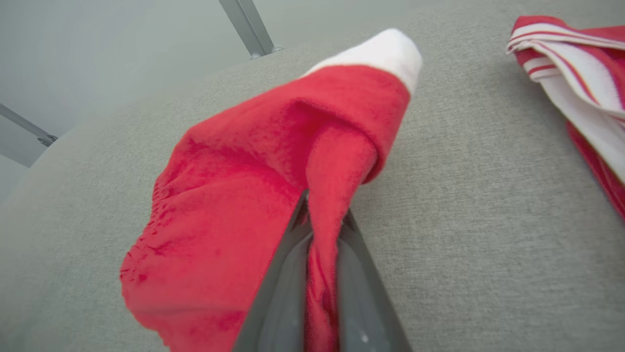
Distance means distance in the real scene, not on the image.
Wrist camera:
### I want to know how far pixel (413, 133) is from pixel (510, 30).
I'd say 14.6 cm.

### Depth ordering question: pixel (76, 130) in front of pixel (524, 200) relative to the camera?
no

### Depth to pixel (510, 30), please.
20.6 cm from the camera.

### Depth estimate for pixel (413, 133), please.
The depth is 17.5 cm.

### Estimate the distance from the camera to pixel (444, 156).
It's about 15.8 cm away.

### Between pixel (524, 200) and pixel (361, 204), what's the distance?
~9.0 cm

